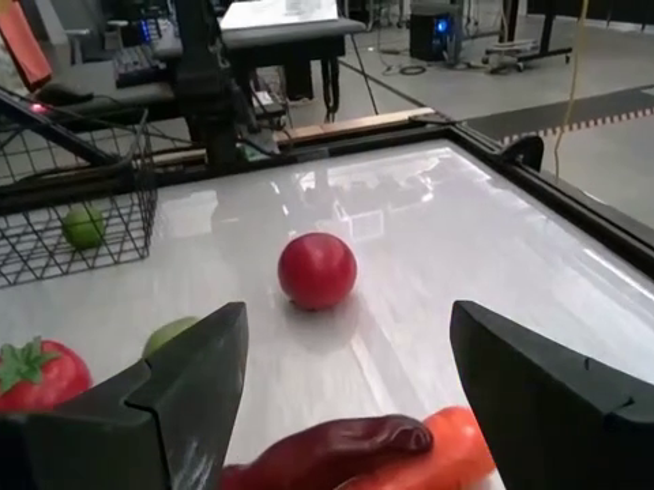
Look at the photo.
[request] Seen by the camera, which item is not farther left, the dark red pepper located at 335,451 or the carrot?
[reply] the carrot
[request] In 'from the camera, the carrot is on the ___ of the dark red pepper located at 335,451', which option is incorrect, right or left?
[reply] left
